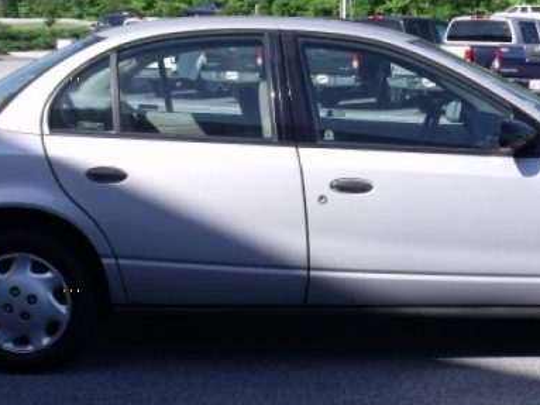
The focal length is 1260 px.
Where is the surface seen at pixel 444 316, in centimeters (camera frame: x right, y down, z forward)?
(84, 55, 602)

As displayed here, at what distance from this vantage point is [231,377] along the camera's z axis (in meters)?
6.08

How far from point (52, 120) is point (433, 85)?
6.02 ft

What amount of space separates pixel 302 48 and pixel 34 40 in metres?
63.4

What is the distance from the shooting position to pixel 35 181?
6.01m

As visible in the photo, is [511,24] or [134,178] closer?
[134,178]

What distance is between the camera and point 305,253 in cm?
595

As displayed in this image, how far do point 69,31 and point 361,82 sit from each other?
2705 inches

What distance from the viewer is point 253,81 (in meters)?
6.08

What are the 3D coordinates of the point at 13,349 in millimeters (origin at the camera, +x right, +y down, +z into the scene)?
(-1223, 701, 6103)

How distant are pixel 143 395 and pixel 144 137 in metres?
1.22

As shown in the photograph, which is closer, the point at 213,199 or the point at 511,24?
the point at 213,199

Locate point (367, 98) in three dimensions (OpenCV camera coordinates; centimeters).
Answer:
(47, -50, 606)

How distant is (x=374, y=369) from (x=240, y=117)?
55.0 inches

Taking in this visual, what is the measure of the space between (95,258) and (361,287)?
128 cm

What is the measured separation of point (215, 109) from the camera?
6.12m

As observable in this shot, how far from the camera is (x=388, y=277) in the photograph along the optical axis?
593cm

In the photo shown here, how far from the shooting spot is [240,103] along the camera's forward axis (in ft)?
19.9

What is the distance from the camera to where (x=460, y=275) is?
19.5ft

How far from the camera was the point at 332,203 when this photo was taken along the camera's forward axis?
590 centimetres
